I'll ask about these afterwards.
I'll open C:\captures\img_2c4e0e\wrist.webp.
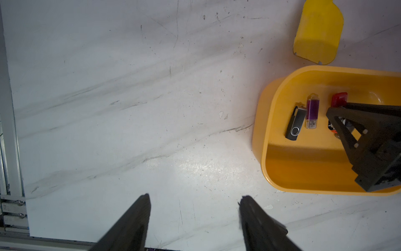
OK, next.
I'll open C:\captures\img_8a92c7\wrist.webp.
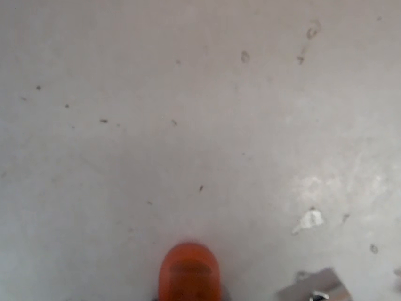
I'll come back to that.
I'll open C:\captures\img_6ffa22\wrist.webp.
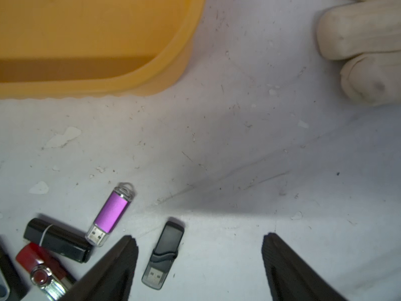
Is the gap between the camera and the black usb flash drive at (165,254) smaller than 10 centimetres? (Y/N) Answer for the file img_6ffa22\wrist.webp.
N

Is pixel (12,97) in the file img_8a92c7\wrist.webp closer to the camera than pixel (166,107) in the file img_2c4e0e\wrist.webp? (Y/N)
Y

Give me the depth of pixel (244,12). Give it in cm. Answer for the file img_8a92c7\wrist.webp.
7.5 centimetres

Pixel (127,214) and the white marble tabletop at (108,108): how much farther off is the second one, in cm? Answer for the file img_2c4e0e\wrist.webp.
16.5 centimetres

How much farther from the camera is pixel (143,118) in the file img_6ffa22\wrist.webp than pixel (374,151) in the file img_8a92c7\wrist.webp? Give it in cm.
6.1 centimetres

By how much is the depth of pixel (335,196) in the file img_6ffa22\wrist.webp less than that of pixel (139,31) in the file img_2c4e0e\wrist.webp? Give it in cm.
6.9 centimetres

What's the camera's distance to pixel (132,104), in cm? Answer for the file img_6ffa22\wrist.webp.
14.3 centimetres

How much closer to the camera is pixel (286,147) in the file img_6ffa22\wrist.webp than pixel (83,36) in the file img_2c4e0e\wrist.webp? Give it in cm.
7.1 centimetres

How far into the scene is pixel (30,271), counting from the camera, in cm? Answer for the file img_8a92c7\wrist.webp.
9.6 centimetres

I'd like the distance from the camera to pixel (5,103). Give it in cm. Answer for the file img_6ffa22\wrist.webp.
14.5 centimetres

